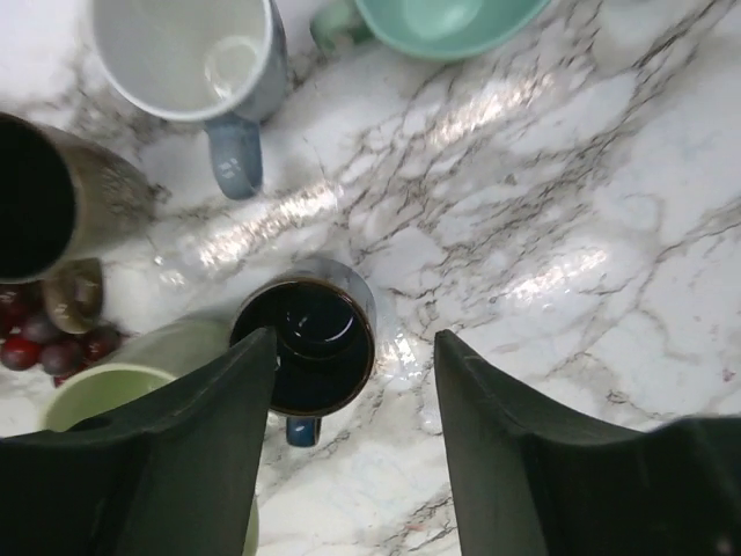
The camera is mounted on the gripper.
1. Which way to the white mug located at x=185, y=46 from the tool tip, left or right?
Left.
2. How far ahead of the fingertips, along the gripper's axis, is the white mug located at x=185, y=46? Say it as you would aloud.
Fifteen centimetres.
